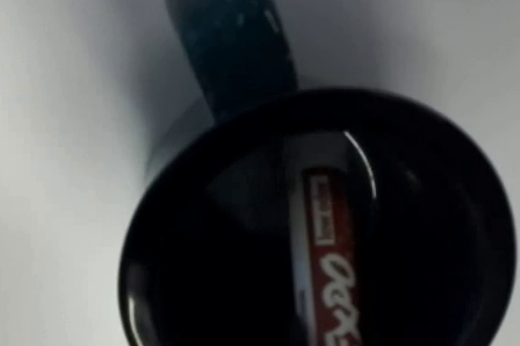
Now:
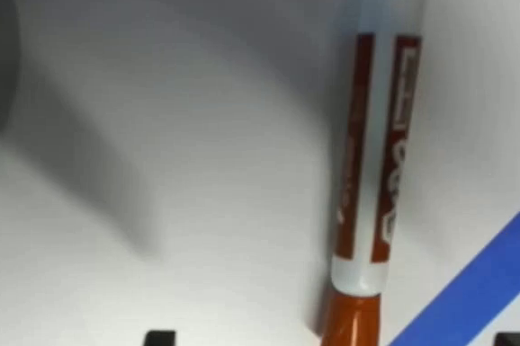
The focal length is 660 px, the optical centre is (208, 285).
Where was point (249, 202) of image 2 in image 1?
out of view
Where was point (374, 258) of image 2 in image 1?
moved
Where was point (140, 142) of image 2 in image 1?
hidden
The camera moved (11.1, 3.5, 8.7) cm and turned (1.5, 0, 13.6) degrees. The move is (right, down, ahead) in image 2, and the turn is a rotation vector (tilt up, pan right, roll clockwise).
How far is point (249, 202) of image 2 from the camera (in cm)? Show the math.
In image 1: out of view, so can't triangulate
Estimated depth ≈ 19.8 cm
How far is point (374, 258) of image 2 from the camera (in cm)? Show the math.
In image 1: it moved, so can't triangulate
Estimated depth ≈ 20.2 cm
